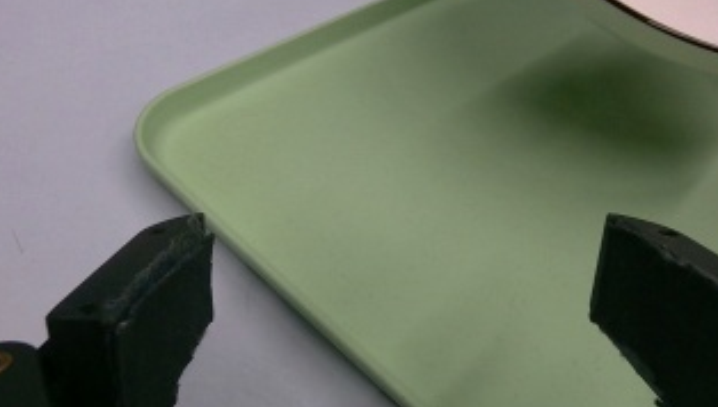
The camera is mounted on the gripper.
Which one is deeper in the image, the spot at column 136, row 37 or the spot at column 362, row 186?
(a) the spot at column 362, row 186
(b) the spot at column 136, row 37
(b) the spot at column 136, row 37
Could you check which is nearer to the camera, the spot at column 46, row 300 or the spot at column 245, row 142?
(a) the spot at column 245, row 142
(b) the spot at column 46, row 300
(b) the spot at column 46, row 300
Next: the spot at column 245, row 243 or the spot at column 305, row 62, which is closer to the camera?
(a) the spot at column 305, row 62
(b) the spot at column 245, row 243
(b) the spot at column 245, row 243
